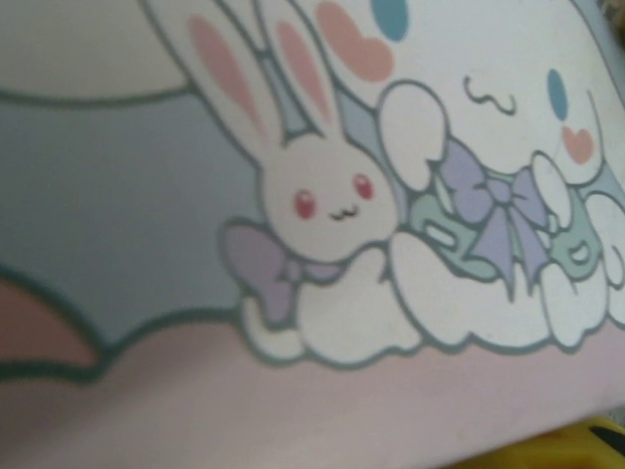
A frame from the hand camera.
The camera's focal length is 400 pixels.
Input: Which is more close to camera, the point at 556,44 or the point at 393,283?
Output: That's the point at 393,283.
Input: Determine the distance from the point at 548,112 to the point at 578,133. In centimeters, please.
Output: Roughly 0.9 cm.
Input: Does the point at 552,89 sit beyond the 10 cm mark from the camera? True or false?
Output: False
